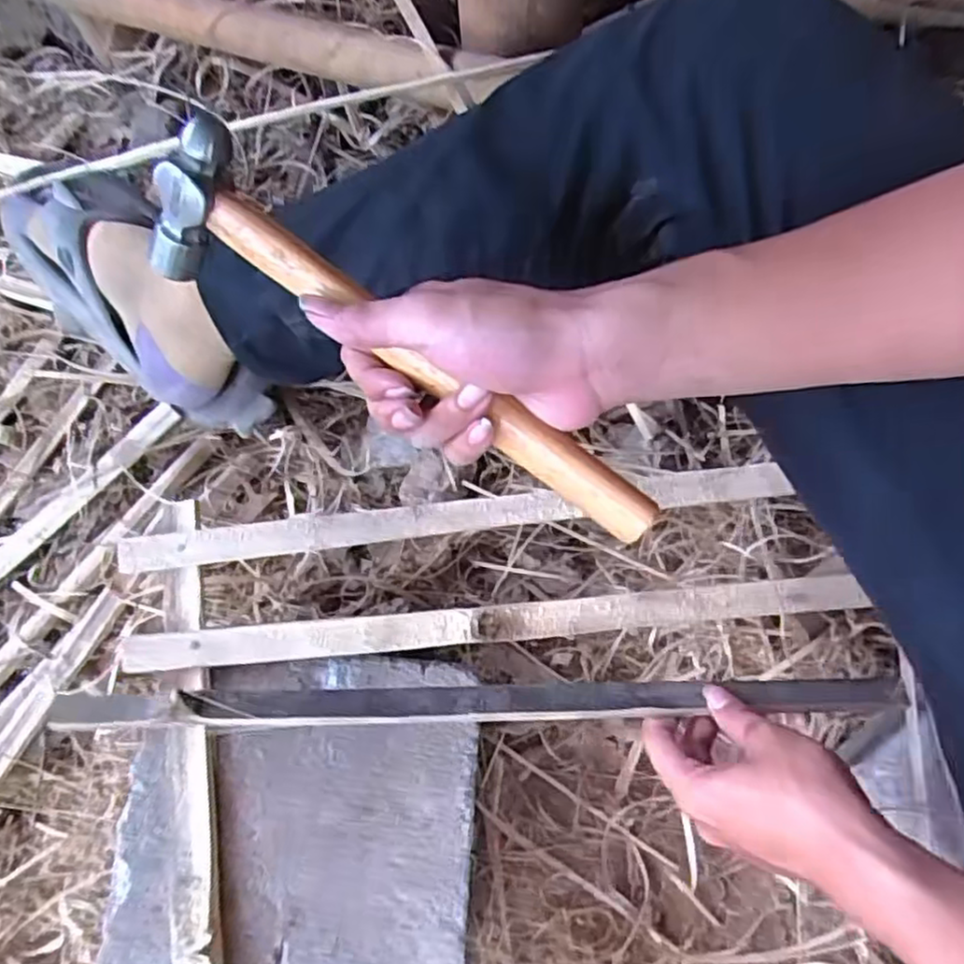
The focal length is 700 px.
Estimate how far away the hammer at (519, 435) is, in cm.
32.2
